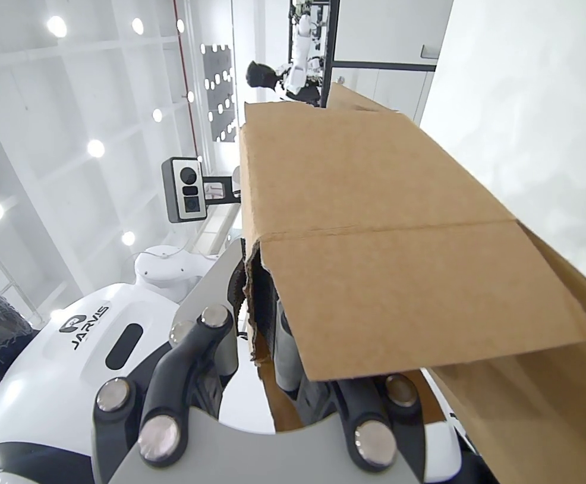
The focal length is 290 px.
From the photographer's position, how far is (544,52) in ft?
0.979

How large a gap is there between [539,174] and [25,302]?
4.608 meters

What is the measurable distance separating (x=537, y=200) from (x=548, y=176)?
2.5cm

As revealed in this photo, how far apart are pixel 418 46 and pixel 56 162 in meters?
4.352

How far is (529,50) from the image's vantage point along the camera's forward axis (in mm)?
323

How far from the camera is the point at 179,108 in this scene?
21.966 ft

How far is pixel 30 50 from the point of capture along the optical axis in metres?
2.926

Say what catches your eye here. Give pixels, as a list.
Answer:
- carton (381, 239)

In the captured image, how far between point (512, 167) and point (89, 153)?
4.994 m

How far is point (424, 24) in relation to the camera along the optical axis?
743mm

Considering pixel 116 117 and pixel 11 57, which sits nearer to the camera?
pixel 11 57

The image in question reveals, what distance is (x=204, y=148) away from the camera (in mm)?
7916

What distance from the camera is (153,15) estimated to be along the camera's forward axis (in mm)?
5340

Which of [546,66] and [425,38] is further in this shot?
[425,38]

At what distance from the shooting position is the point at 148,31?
17.380ft

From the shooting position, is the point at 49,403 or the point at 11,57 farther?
the point at 11,57

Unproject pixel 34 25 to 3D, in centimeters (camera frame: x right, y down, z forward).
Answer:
(-308.2, -260.4, 298.7)

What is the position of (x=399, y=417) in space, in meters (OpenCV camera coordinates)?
(0.024, 0.041, 0.065)
